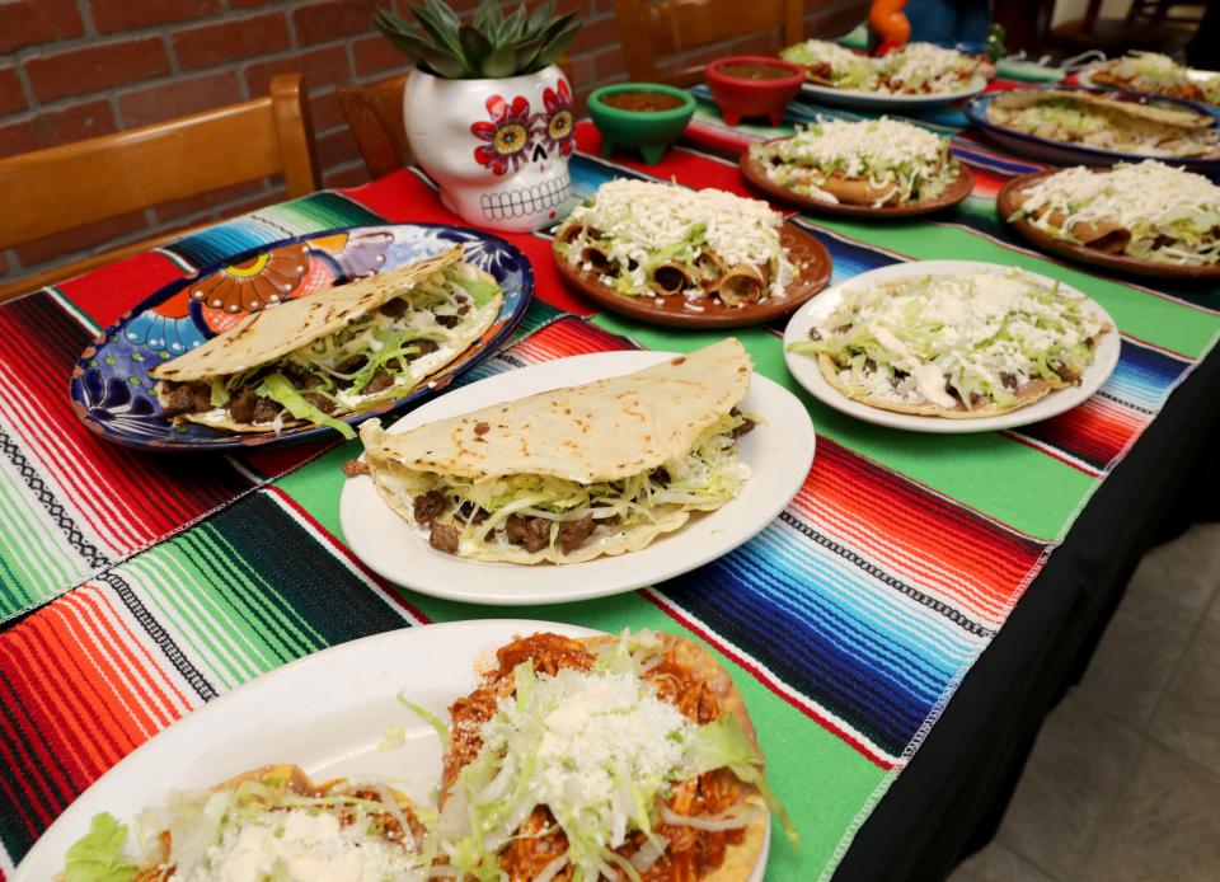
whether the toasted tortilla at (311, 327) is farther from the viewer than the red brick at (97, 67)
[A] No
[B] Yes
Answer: A
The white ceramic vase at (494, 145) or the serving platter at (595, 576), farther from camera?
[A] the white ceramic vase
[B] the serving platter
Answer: A
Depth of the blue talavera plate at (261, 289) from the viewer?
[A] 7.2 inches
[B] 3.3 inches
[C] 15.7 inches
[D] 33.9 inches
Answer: D
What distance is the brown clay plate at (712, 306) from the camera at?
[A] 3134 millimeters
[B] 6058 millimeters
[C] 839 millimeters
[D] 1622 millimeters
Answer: C
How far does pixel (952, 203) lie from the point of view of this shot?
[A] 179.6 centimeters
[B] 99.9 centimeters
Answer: B
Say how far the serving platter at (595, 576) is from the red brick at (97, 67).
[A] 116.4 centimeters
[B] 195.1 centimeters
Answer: A
